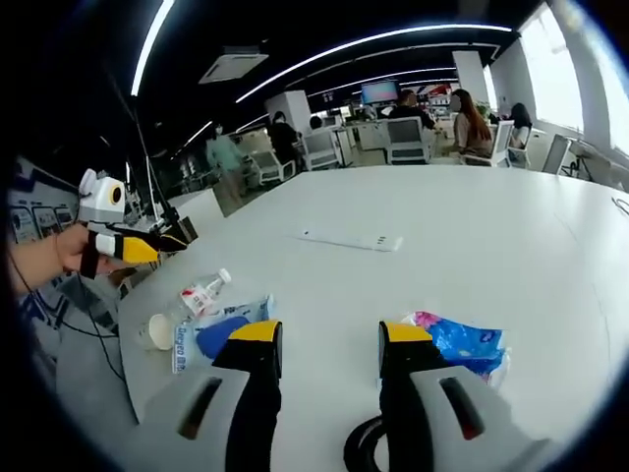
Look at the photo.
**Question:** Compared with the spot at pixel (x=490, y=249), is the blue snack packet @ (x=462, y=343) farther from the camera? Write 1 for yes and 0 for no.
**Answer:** 0

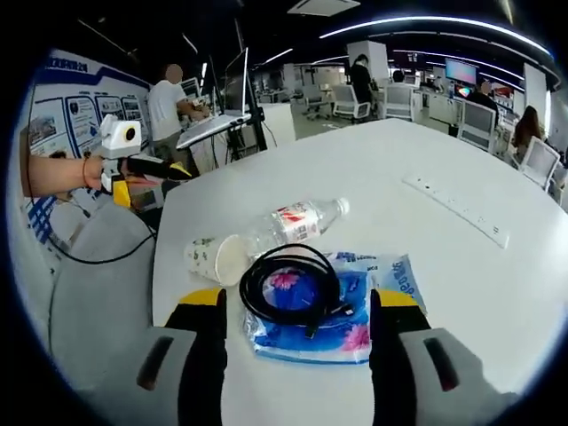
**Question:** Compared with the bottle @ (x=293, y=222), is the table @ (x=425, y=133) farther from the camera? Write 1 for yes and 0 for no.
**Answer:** 1

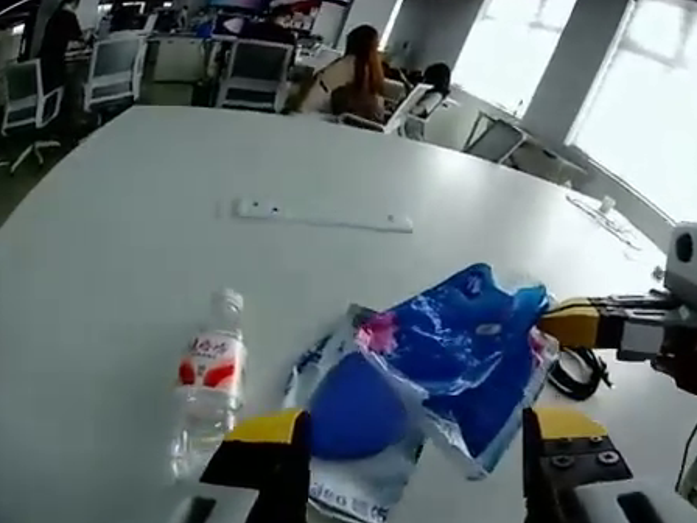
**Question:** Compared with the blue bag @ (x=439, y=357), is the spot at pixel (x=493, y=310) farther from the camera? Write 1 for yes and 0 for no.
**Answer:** 1

